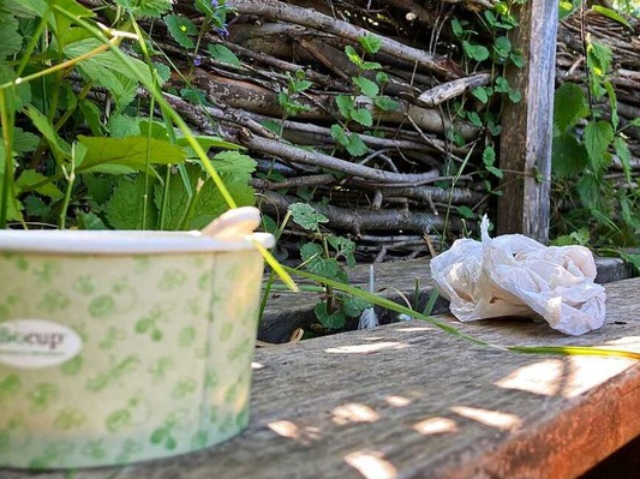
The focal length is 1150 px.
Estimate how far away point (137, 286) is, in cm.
30.7
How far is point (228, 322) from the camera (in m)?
0.323
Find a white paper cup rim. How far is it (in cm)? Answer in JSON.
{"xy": [90, 241], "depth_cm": 30.3}
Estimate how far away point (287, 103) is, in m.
0.694
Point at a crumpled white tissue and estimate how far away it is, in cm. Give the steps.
Position in the image: (521, 281)
Opposite edges: (431, 265), (604, 297)
Apparent span = √((604 − 431)² + (297 − 265)²) = 176 px
Real span ≈ 7.8 cm
Distance = focal length × real span ÷ apparent span = 1150 × 7.8 ÷ 176 = 51.0 cm
